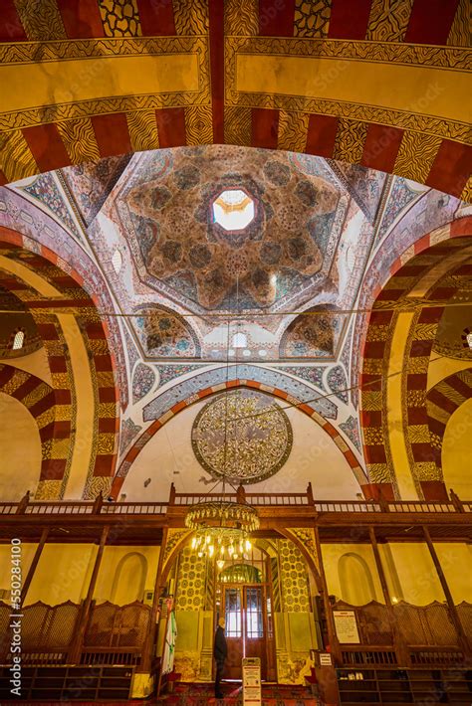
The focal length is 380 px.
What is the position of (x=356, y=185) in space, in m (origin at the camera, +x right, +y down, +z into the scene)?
(2.43, -3.38, 7.55)

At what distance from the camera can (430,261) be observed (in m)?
6.23

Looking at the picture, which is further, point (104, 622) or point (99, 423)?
point (99, 423)

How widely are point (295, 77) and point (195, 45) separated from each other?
0.89 m

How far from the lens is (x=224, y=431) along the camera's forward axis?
9.64 meters

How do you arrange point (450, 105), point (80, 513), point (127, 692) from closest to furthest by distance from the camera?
point (450, 105), point (127, 692), point (80, 513)

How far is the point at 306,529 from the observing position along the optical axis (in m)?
6.91

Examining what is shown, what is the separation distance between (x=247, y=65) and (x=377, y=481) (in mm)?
7883

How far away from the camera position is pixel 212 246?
1038 cm

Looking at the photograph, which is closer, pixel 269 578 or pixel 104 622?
pixel 104 622

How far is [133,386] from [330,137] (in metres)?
7.42

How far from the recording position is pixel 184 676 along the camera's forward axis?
732cm

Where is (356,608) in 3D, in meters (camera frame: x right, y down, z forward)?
(2.04, 4.31, 6.33)

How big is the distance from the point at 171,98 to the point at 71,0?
98 cm

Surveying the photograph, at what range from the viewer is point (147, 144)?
382 cm

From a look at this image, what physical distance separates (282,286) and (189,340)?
9.83 feet

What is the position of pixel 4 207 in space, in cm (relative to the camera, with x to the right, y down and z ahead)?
(-326, -205, 528)

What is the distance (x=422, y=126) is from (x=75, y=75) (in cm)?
308

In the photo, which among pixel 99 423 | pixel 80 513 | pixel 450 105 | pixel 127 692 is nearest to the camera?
pixel 450 105

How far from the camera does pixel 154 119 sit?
3629 millimetres

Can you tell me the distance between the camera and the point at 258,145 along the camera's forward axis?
3922mm

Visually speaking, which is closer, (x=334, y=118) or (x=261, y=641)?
(x=334, y=118)

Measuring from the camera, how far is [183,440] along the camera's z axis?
951 cm
